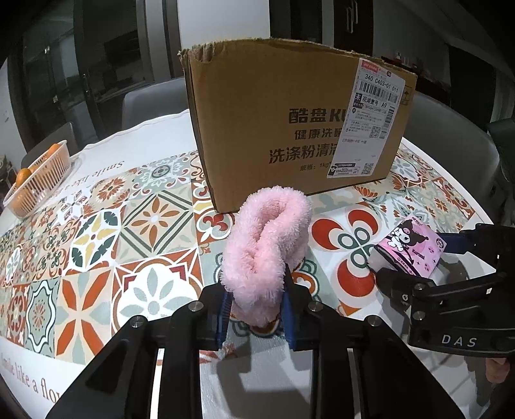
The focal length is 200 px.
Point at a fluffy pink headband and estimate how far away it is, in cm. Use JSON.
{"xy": [267, 248], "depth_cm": 9.6}
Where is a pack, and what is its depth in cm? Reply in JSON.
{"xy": [412, 248], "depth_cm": 11.4}
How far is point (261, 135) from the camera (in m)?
0.136
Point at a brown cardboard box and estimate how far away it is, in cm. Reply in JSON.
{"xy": [290, 126], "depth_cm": 13.6}
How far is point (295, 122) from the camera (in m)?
0.135
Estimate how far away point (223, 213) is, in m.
0.190
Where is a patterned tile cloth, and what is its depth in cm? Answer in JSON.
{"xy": [97, 245], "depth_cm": 16.8}
